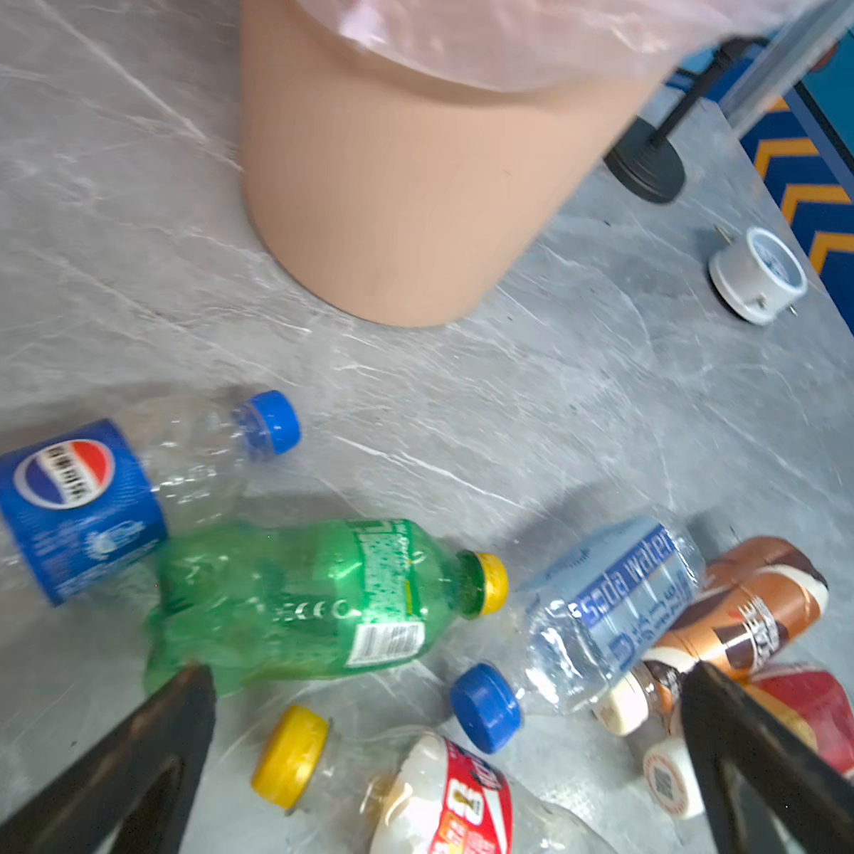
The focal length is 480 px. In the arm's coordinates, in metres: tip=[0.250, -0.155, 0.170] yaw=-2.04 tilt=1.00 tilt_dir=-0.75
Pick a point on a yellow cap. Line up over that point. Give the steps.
Yellow cap: pixel (292, 759)
Where the gripper would land: (310, 690)
Gap right in the picture ≈ -0.011 m
Gap up in the picture ≈ -0.021 m
Picture right, in the arm's axes = (cos(yaw), sin(yaw)) = (cos(-2.04), sin(-2.04)) = (-0.452, -0.892)
Picture up, in the arm's axes = (-sin(yaw), cos(yaw)) = (0.892, -0.452)
Move = gap right × picture right + gap up × picture up = -0.011 × (-0.452, -0.892) + (-0.021) × (0.892, -0.452) = (-0.014, 0.019) m
Target = tip + move = (0.250, -0.155) + (-0.014, 0.019) = (0.236, -0.136) m
Distance to move = √((-0.014)² + 0.019²) = 0.024 m
Already lined up (within 0.02 m)? 0.024 ≥ 0.02, so no
